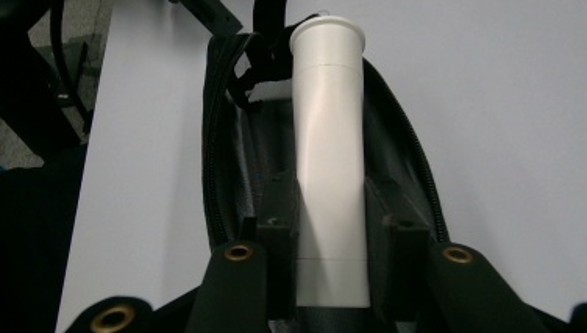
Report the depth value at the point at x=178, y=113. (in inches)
about 9 inches
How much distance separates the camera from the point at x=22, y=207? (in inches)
about 12 inches
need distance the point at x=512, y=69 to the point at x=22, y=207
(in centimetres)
about 41 centimetres
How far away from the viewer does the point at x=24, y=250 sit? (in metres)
about 0.27 metres
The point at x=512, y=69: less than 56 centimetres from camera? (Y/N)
Y
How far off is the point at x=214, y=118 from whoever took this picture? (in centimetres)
about 13 centimetres
